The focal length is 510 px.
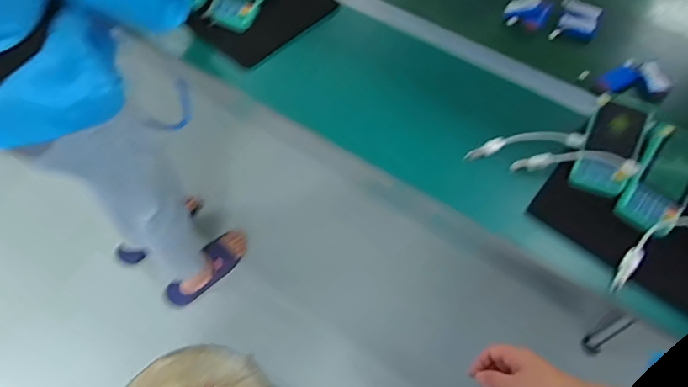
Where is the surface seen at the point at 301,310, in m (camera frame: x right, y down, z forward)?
(-0.110, 0.302, 1.313)

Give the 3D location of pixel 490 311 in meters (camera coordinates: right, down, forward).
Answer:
(0.388, 0.312, 1.338)

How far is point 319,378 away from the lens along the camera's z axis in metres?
1.25

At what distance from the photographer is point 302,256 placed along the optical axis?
53.89 inches

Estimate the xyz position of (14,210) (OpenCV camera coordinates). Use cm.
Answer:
(-123.2, 6.4, 189.4)

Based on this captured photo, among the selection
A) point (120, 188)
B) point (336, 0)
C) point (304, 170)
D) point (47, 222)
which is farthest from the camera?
point (47, 222)

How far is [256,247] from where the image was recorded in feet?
4.53

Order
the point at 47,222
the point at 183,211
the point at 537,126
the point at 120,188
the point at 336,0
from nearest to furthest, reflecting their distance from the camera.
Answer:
the point at 537,126, the point at 336,0, the point at 120,188, the point at 183,211, the point at 47,222

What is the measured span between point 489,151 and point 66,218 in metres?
1.79

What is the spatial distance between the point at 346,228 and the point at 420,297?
0.27m

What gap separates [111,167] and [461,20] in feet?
2.48

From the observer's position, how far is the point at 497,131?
885mm

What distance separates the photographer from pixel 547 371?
49.6 cm

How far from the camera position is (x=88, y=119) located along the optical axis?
76.8 cm

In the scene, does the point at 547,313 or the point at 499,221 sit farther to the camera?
the point at 547,313

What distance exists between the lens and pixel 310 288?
1.34 metres

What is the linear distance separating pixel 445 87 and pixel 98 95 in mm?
574

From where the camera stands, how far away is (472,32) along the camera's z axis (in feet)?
3.20

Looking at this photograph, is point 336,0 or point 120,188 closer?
point 336,0

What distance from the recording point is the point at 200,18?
0.92m

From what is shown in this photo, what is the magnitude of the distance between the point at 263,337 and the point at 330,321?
177mm

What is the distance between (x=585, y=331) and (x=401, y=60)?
33.68 inches

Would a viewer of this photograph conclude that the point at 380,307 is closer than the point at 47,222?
Yes
